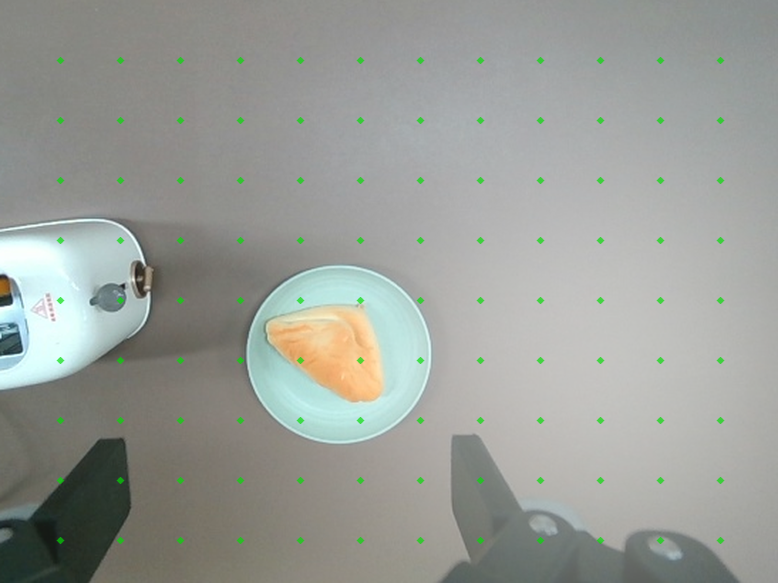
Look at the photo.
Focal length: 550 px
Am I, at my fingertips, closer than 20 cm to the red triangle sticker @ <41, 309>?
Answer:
no
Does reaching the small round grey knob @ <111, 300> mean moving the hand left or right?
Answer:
left
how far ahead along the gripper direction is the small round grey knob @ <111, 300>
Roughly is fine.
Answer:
about 30 cm
